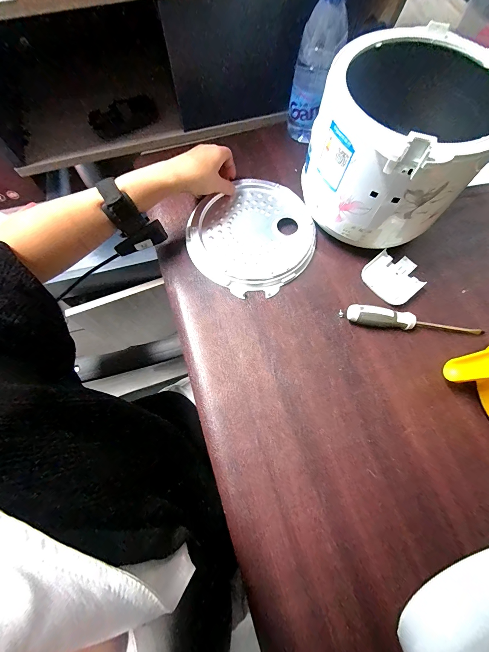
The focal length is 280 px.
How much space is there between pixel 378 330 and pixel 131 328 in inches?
22.19

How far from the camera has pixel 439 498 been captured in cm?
31.7

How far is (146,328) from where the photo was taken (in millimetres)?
709

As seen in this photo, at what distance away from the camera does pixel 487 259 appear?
0.45 meters

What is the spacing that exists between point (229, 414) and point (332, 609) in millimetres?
220

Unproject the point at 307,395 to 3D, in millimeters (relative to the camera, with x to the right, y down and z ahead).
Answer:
(81, 90, 365)

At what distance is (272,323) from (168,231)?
0.747ft

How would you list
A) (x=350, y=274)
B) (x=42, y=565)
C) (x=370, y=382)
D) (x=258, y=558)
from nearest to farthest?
1. (x=42, y=565)
2. (x=258, y=558)
3. (x=370, y=382)
4. (x=350, y=274)

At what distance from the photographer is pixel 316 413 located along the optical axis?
1.175 feet

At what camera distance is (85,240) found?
355 mm

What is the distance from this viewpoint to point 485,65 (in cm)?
33.0

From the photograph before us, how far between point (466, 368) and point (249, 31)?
0.56 meters

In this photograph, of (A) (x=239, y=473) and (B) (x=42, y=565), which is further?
(A) (x=239, y=473)

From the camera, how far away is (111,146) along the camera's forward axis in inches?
19.85

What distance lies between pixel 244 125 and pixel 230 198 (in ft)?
0.60

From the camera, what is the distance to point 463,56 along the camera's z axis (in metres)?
0.34

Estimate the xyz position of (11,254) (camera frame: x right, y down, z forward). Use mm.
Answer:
(-247, -76, 300)

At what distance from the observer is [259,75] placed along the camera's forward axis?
0.47 meters

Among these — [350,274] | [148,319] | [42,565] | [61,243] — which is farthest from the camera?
[148,319]

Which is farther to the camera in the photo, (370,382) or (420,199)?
(370,382)

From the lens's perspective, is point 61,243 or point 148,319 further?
point 148,319

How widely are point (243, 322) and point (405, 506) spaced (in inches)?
11.42

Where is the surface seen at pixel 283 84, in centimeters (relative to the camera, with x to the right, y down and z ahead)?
(6.8, -42.4, 49.6)
